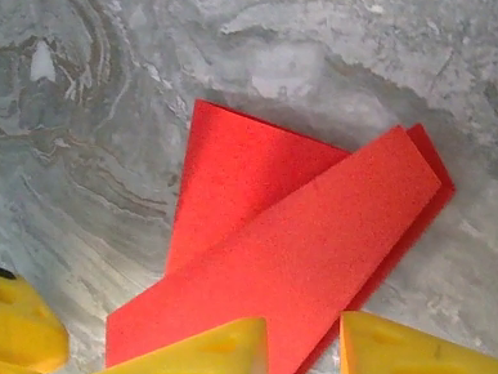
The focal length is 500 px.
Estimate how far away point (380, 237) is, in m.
0.11
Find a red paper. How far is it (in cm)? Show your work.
Position in the image: (299, 263)
Opposite edges: (242, 228), (321, 340)
Size in pixels = sqrt((321 - 242)**2 + (340 - 228)**2) = 137 px
Real size ~ 3.5 cm
Distance from the camera = focal length * real size / size in pixels = 500 * 3.5 / 137 = 12.8 cm
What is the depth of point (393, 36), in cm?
11.8
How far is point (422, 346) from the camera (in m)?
0.08
